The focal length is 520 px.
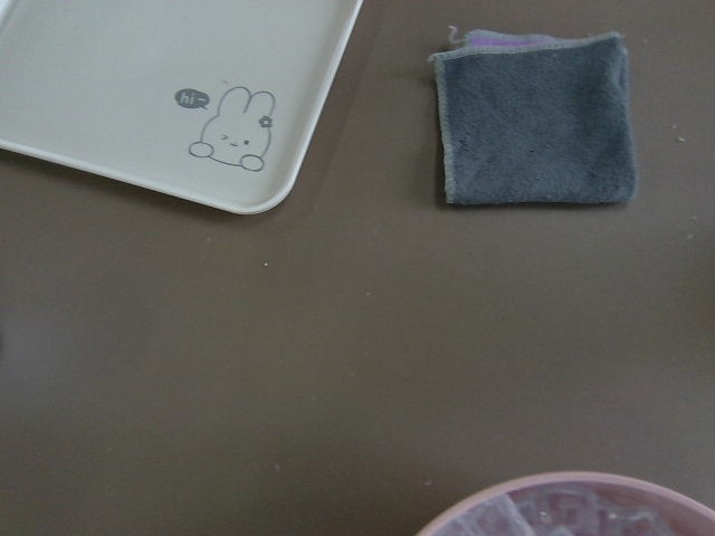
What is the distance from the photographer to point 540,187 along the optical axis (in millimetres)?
337

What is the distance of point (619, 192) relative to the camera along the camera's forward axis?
33.1 centimetres

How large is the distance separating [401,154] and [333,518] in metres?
0.243

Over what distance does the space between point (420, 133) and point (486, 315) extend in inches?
5.40

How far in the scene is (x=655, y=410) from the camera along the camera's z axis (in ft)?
1.018

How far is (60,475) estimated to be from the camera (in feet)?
1.106

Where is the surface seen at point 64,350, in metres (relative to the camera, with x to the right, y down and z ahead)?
(-0.204, 0.058, 0.358)

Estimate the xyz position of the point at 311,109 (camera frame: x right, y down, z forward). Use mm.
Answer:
(-35, -115, 381)

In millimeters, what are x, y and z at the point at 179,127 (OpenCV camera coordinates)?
(-136, -105, 390)

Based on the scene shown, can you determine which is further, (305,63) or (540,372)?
(305,63)

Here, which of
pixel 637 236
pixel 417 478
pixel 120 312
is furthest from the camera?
pixel 120 312

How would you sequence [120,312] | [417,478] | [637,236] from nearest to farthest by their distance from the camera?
1. [417,478]
2. [637,236]
3. [120,312]

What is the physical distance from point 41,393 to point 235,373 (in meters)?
0.136

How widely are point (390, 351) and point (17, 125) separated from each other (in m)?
0.342

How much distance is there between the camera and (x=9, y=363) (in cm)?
36.0

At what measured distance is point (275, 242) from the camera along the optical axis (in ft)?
1.184

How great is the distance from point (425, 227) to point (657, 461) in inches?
7.84

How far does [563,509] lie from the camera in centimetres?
25.1

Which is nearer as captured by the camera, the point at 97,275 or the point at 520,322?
the point at 520,322

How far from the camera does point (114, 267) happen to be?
369mm

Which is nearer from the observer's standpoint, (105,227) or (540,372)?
(540,372)

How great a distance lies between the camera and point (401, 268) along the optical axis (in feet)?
1.140

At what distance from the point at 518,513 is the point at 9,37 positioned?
516 millimetres
